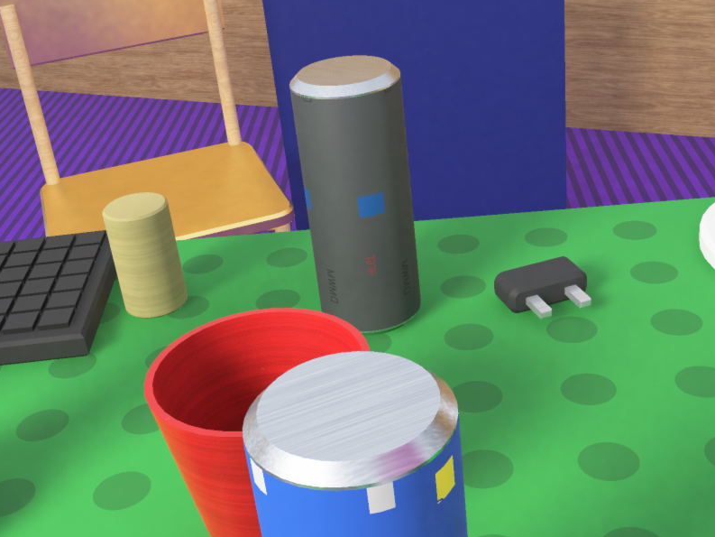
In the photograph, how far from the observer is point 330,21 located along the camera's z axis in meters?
2.298

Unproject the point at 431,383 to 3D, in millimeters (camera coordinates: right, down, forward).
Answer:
(18, 28, 253)

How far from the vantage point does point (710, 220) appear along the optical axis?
57.1 centimetres

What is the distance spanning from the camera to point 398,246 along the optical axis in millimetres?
508

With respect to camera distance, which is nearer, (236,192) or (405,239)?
(405,239)

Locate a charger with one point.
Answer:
(542, 286)

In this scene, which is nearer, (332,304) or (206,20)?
(332,304)

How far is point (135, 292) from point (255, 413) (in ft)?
1.073

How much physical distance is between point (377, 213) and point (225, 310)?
0.122m

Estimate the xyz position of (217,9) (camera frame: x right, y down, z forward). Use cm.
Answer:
(-27.7, -51.3, 203.8)

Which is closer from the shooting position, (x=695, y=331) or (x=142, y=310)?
(x=695, y=331)

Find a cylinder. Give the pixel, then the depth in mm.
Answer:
[145,254], 550 mm

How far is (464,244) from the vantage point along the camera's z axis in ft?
1.995

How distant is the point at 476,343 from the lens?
513 millimetres

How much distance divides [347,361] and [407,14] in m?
2.106

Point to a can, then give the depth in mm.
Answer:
(358, 189), 487 mm

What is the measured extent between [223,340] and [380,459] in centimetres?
18.7

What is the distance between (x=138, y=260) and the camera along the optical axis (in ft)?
1.809

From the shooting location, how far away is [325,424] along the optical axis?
0.797 ft

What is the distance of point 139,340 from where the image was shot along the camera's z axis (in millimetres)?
550
